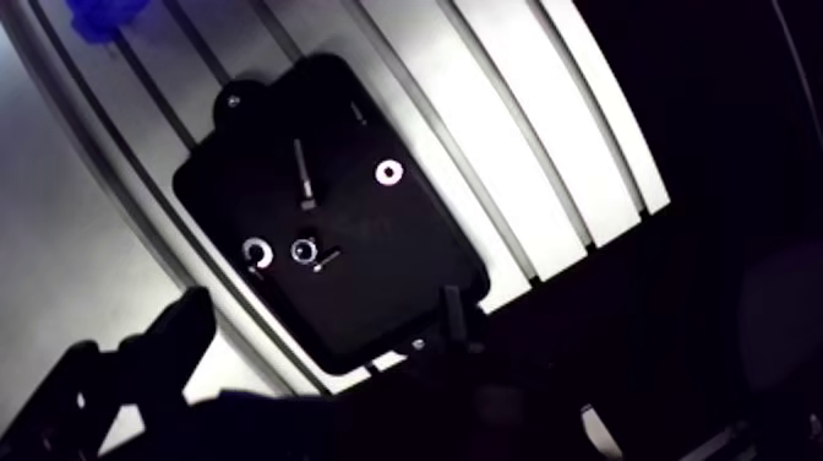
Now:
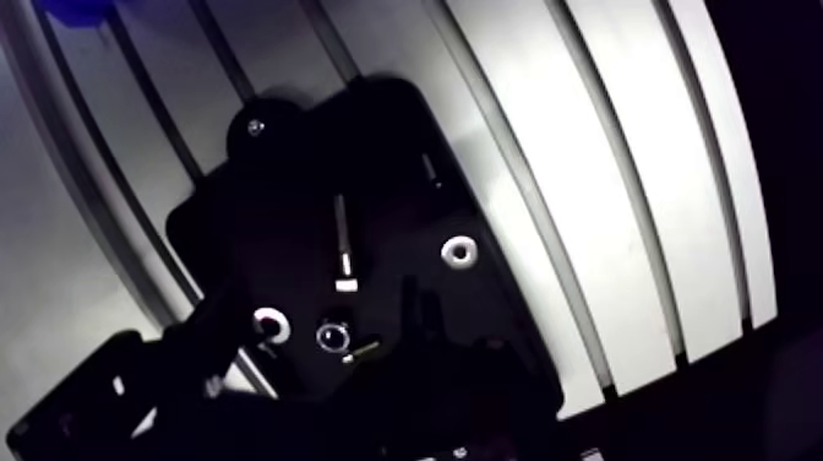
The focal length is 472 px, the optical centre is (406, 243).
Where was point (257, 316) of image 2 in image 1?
[245, 247]
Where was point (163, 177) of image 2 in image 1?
[165, 149]
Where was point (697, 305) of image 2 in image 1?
[591, 197]
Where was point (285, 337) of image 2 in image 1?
[269, 260]
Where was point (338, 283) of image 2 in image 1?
[303, 204]
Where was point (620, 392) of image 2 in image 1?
[543, 278]
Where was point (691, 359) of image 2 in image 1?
[599, 245]
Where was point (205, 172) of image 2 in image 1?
[198, 141]
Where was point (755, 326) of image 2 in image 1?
[651, 213]
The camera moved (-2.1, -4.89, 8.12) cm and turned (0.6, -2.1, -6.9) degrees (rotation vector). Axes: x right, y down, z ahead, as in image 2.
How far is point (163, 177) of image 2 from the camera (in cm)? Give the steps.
Same point in image 1: (165, 149)
Lens distortion: too large to triangulate
Depth by eye ≈ 23.5 cm
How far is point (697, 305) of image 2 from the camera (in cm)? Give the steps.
Same point in image 1: (591, 197)
Lens distortion: too large to triangulate
Depth by eye ≈ 23.2 cm
